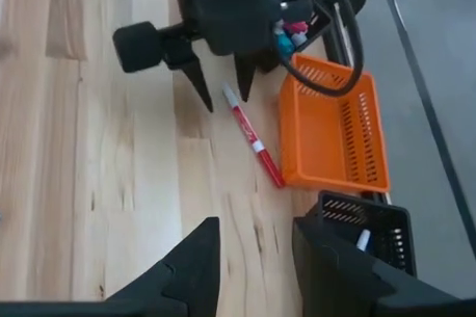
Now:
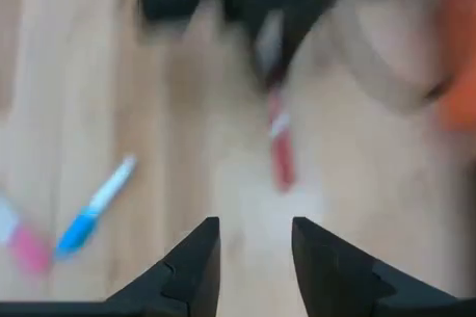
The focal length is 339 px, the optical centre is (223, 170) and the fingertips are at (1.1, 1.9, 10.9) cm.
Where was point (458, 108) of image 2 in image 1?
[287, 166]
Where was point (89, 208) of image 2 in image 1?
out of view
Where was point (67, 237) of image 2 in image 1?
out of view
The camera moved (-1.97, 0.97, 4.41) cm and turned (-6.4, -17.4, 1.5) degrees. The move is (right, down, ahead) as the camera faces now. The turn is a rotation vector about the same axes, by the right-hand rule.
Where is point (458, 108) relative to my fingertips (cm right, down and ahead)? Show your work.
Match in image 1: (287, 166)
Lens distortion: small
With the camera's turn undone = (287, 166) rotated by (6.4, 17.4, -1.5) degrees = (404, 122)
Disparity in x = 404 - 458 = -54 px
Pixels from centre = 404 - 223 = 181 px
Depth = (focal length * move right - pixels from centre * move ahead) / disparity = (339 * (-1.97) - 181 * 4.41) / (-54) = (-667.83 - 798.21) / (-54) = -1466.04 / (-54) = 27.1 cm
Right of the camera: about 19.0 cm
Down from the camera: about -5.0 cm
From the fingertips = (right, down, depth) - fingertips = (19.0, -5.0, 27.1) - (1.1, 1.9, 10.9) = (17.9, -6.9, 16.2) cm
Between the fingers? no
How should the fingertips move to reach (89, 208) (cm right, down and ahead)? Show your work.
Match in image 1: out of view, so can't triangulate
Estimated depth: about 26.9 cm
Right of the camera = (x - centre x) * depth / focal length = (89 - 223) * 26.9 / 339 = -10.6 cm
Down from the camera = (y - centre y) * depth / focal length = (208 - 170) * 26.9 / 339 = 3.0 cm
From the fingertips = (right, down, depth) - fingertips = (-10.6, 3.0, 26.9) - (1.1, 1.9, 10.9) = (-11.7, 1.1, 16.0) cm
Between the fingers? no
